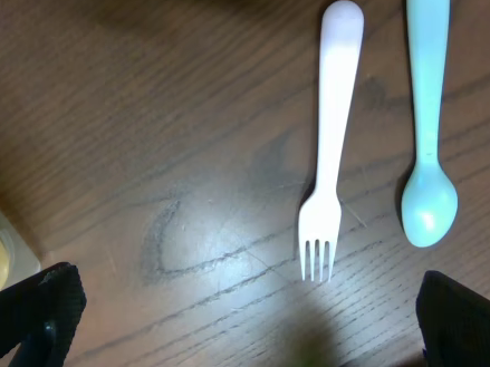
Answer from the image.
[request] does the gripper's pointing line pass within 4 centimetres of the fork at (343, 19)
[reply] no
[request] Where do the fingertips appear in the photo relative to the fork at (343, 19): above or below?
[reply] below
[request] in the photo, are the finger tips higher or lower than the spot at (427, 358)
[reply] higher
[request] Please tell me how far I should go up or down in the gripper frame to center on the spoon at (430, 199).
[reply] down 0.034 metres
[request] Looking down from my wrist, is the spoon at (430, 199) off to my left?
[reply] no
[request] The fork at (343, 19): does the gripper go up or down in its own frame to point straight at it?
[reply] up
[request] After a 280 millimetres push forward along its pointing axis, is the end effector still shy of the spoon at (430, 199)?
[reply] no
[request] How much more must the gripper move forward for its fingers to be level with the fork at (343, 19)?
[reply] 0.128 metres
